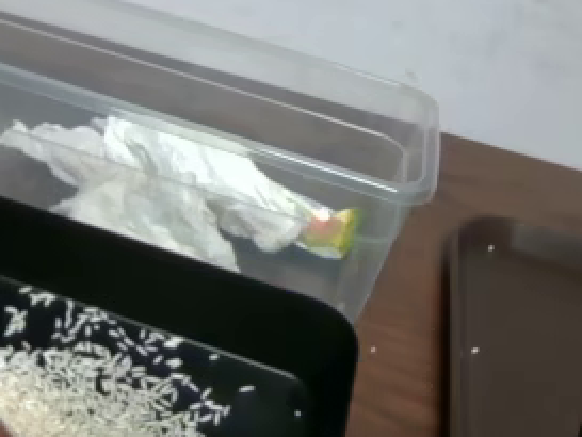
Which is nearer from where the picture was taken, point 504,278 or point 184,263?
point 184,263

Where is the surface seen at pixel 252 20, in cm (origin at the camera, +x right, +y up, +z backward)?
(-3.4, 17.2, -59.6)

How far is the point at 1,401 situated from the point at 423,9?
0.448 metres

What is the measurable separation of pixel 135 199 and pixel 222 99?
0.377 feet

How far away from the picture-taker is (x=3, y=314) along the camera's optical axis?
31.8 cm

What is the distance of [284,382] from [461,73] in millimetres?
367

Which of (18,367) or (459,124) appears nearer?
(18,367)

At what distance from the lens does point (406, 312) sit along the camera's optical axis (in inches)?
15.68

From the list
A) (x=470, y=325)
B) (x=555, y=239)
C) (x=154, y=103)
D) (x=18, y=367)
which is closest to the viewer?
(x=18, y=367)

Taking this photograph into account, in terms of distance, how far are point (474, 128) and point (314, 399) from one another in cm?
37.3

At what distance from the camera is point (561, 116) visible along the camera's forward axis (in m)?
0.603

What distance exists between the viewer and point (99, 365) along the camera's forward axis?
1.006ft

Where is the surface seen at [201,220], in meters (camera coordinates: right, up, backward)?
(-0.045, -0.001, -0.341)

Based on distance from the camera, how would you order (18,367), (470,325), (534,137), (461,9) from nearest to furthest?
(18,367) < (470,325) < (461,9) < (534,137)

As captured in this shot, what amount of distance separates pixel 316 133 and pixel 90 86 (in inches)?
5.89

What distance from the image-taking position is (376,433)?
31.8cm

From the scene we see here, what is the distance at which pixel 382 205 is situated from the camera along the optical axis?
1.015 feet

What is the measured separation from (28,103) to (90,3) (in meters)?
0.131

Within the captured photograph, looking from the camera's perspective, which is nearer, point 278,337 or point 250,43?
point 278,337

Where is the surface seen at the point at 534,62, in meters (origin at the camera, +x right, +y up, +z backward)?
(0.201, 0.130, -0.583)

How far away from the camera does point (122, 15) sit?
16.57 inches

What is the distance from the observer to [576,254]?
1.593ft

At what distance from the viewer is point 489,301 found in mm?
423
